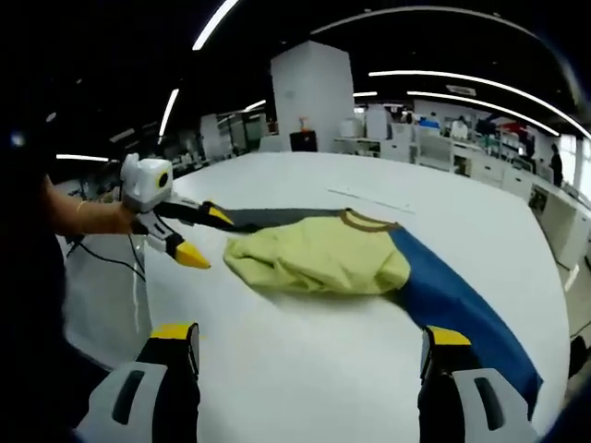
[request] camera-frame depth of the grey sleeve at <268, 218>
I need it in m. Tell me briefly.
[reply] Its depth is about 0.48m.
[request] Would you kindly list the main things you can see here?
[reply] Long-sleeved shirt, white table, yellow-tipped grippers, a person's arm, white pillar, ceiling lights, counters
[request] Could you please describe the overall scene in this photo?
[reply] A long-sleeved garment lies on a white table in a large indoor workspace with a dark ceiling and bright strip lights. Gripper jaws with yellow tips show at the bottom edge, and another yellow-tipped gripper is held by a person's arm on the left. White counters and assorted items fill the background.
